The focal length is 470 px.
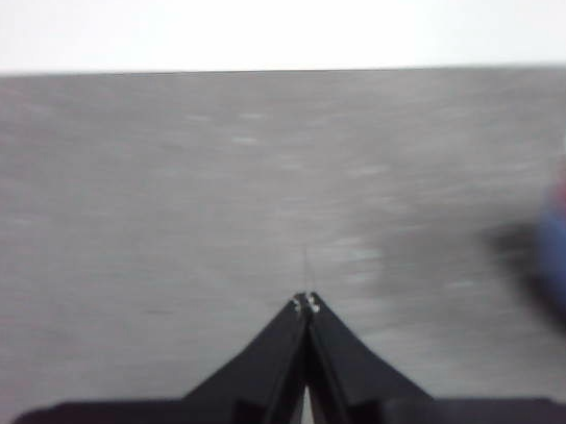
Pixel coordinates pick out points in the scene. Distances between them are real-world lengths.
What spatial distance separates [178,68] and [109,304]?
52.4 cm

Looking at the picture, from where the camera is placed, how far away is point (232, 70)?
75.6 cm

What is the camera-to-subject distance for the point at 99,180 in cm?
43.1

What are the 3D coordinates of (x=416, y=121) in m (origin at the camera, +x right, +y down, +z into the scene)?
(0.170, -0.116, 0.597)

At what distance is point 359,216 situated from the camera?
40.0 centimetres

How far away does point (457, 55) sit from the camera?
818 mm

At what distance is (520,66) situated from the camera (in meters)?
0.850

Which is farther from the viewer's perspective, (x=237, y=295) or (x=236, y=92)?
(x=236, y=92)

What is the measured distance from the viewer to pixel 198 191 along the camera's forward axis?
42.5 cm

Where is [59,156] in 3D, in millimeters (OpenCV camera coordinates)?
(-213, -53, 468)

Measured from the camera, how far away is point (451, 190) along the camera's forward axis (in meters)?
0.448

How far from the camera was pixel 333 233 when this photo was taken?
14.82 inches

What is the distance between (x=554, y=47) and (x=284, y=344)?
95.3cm

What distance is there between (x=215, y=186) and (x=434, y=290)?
0.701ft

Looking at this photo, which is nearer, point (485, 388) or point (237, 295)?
point (485, 388)

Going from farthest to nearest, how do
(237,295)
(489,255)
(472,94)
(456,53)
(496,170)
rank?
(456,53) → (472,94) → (496,170) → (489,255) → (237,295)

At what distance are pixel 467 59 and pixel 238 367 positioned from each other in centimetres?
86.1

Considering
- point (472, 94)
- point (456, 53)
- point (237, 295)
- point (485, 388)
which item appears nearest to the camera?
point (485, 388)

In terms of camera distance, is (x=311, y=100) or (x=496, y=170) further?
(x=311, y=100)

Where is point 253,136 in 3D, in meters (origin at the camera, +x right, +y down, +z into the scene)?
(-0.033, -0.085, 0.535)

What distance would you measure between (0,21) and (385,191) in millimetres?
576

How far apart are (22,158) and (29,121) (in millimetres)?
98

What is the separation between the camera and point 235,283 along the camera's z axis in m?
0.320
